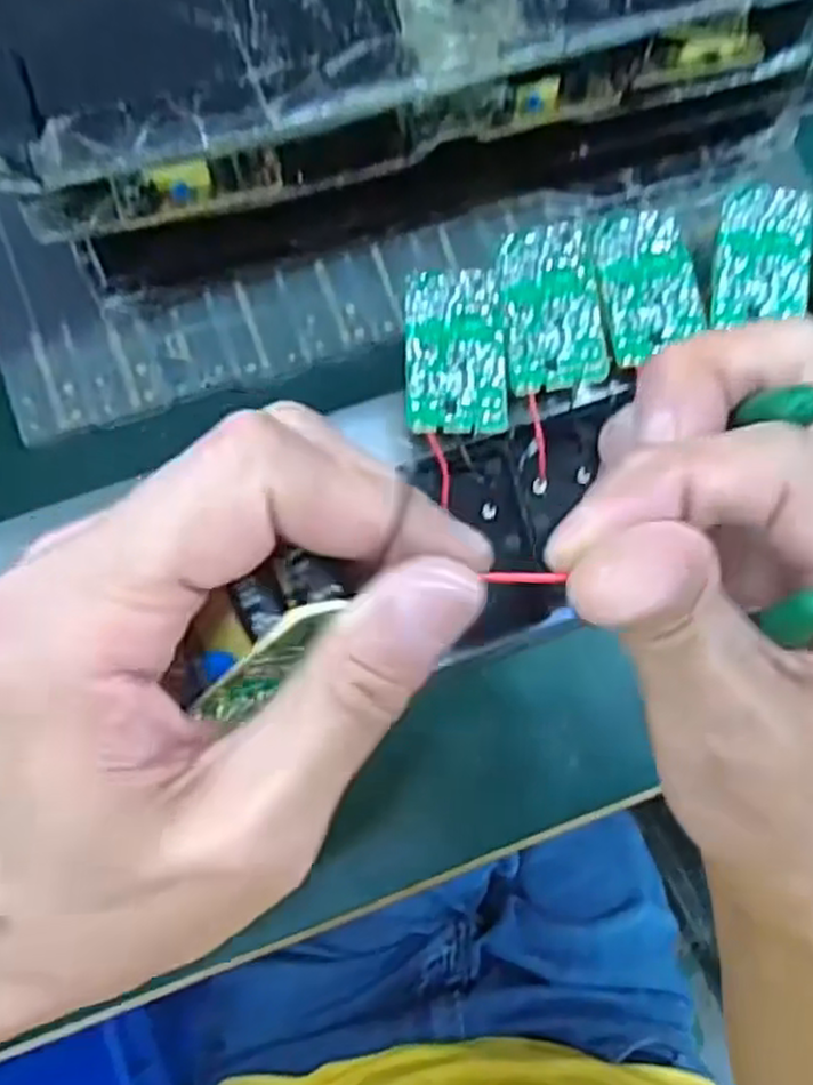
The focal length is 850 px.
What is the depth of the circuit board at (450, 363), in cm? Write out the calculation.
Opposite edges: (454, 269), (457, 435)
Actual size ≈ 6.3 cm
Size in the image = √((457 - 454)² + (435 - 269)²) = 166 px
Distance = focal length × actual size / size in the image = 850 × 6.3 / 166 = 32.3 cm
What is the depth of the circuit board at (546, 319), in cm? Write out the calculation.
Opposite edges: (538, 224), (561, 390)
Actual size ≈ 6.4 cm
Size in the image = √((561 - 538)² + (390 - 224)²) = 168 px
Distance = focal length × actual size / size in the image = 850 × 6.4 / 168 = 32.4 cm
